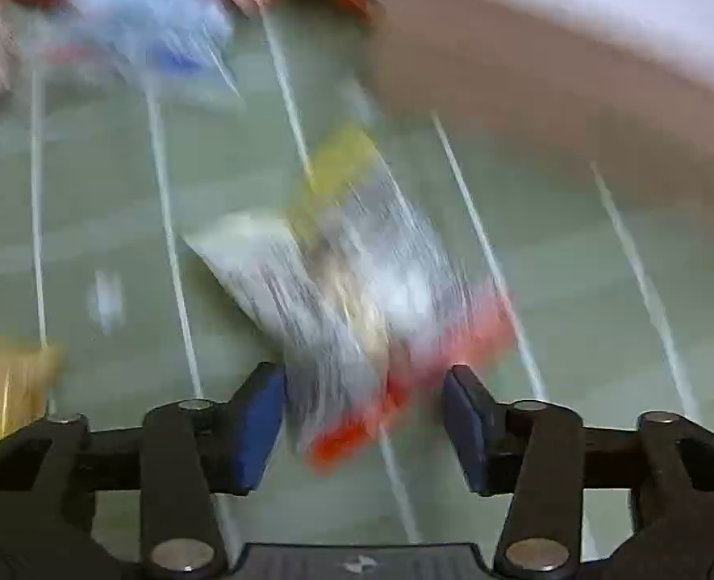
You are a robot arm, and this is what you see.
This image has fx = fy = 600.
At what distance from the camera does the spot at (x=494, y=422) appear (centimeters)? The spot at (x=494, y=422) sits about 10.4 cm away.
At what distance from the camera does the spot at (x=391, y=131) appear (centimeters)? The spot at (x=391, y=131) sits about 20.0 cm away.
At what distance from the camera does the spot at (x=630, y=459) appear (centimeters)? The spot at (x=630, y=459) sits about 8.6 cm away.
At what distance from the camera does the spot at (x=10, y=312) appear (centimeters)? The spot at (x=10, y=312) sits about 17.9 cm away.
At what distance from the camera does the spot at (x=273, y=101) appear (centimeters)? The spot at (x=273, y=101) sits about 20.4 cm away.
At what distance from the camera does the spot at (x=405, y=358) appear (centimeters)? The spot at (x=405, y=358) sits about 16.6 cm away.
